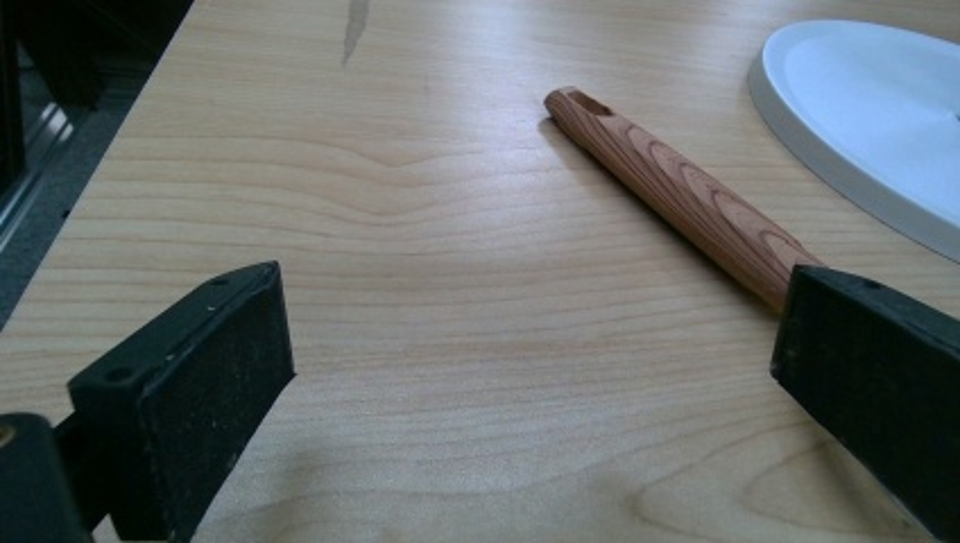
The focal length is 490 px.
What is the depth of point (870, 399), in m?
0.074
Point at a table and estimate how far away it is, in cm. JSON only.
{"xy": [431, 281], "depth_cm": 14.2}
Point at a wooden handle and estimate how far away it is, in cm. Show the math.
Pixel: (680, 197)
Edge pixels: (657, 211), (695, 165)
Apparent span = sqrt((695 - 657)^2 + (211 - 165)^2) = 60 px
Real span: about 1.9 cm
Depth = focal length * real span / apparent span = 490 * 1.9 / 60 = 15.5 cm
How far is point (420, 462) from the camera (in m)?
0.109
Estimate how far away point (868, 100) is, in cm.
23.6
